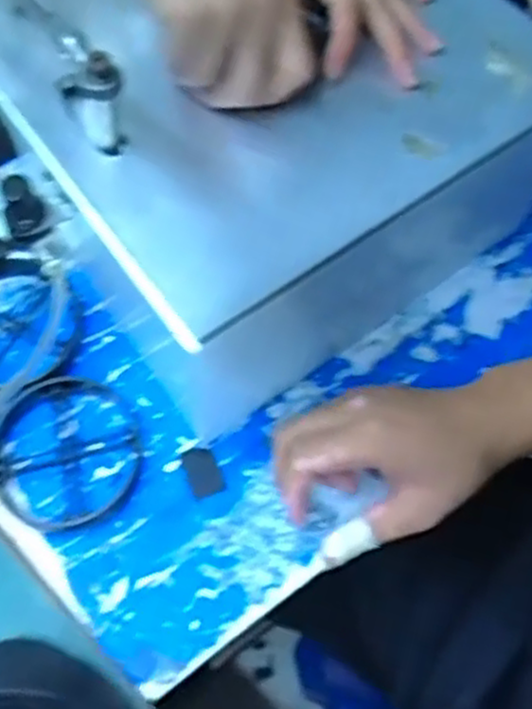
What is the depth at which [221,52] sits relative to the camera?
1.213 ft

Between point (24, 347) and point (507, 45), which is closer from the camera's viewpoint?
point (507, 45)

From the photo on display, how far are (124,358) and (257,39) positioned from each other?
0.817 ft

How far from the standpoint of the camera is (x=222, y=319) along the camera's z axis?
360 millimetres

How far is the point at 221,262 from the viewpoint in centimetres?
36.8

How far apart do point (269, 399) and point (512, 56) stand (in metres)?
0.269

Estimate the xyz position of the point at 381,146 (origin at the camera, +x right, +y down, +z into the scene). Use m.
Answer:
(0.066, -0.119, 0.415)

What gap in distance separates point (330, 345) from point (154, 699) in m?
0.249

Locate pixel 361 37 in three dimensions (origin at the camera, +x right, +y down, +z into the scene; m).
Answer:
(0.056, -0.188, 0.425)

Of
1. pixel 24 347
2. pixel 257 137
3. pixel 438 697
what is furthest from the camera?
pixel 24 347

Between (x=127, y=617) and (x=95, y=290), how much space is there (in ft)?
0.774

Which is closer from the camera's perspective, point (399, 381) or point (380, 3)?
point (380, 3)

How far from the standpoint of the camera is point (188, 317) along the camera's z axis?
1.192ft

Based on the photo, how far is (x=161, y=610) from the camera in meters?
0.455

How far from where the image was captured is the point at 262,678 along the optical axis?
44.19 inches

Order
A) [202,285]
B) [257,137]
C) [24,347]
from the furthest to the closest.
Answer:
[24,347] > [257,137] > [202,285]

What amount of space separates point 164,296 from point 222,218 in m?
0.052

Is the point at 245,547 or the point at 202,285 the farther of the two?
the point at 245,547

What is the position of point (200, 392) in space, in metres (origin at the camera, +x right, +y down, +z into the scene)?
(-0.047, 0.026, 0.518)

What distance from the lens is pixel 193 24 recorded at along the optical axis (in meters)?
0.358

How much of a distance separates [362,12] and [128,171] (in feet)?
0.550

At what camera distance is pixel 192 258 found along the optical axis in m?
0.366

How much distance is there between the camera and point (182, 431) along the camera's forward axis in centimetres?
50.7
